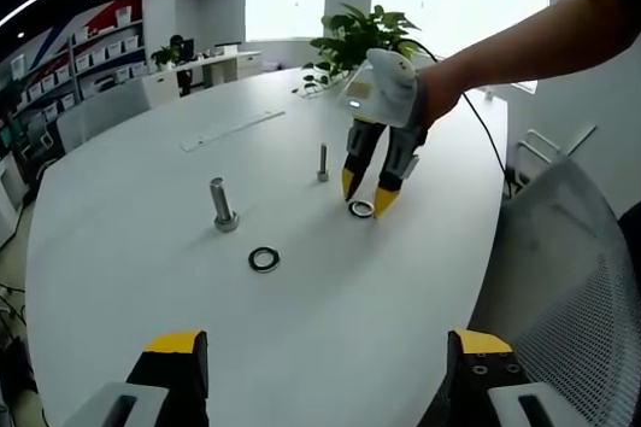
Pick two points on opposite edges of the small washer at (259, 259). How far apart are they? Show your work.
Physical span: about 3.5 cm
Edge pixels: (248, 259), (280, 259)
Span in pixels = 280 - 248 = 32 px
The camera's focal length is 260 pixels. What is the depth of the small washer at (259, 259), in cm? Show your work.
Depth = focal length * physical span / span in pixels = 260 * 3.5 / 32 = 28.4 cm
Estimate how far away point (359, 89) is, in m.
0.212
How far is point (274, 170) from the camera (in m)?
0.413
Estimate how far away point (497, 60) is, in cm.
20.1
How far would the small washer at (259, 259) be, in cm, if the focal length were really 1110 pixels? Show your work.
Depth = focal length * physical span / span in pixels = 1110 * 3.5 / 32 = 121.4 cm
